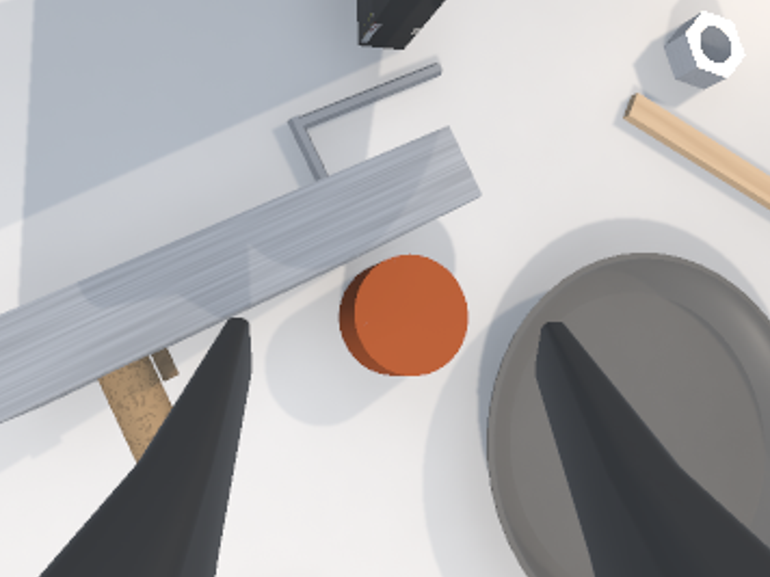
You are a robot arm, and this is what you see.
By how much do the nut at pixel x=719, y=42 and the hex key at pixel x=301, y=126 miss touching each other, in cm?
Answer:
13 centimeters
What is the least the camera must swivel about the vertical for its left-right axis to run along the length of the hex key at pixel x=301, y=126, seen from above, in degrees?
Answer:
27°
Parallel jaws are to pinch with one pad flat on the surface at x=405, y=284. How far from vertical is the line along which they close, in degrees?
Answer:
0°
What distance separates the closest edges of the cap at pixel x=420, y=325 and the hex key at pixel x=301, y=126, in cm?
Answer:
4 centimeters
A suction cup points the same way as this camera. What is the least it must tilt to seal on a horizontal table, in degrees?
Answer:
20°
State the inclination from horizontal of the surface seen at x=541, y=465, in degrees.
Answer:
0°
